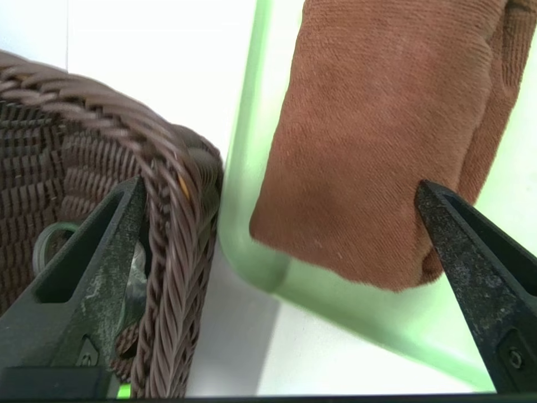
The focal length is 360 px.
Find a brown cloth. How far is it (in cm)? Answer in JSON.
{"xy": [405, 79], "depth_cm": 11.5}
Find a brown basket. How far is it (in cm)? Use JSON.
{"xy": [24, 139], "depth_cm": 24.7}
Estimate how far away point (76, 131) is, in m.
0.26
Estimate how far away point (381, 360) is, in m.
0.20
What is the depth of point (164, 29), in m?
0.23
